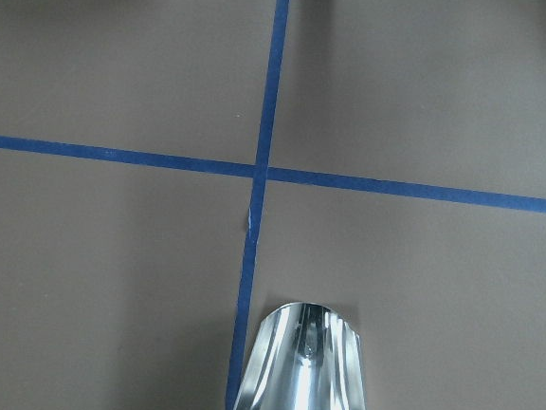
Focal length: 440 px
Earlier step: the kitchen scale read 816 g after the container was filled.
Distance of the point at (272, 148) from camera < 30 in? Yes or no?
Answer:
Yes.
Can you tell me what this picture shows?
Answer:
A shiny, curved metal piece pokes in from the bottom edge over a plain grey surface crossed by two blue lines.
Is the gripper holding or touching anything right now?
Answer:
I can't tell, because no separate fingers are clearly visible and the rounded metal piece in view could be a held tool or part of the gripper itself.
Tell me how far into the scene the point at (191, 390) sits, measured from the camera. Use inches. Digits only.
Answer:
13.2
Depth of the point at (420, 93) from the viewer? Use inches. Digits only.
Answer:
13.1
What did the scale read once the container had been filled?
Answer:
816 g
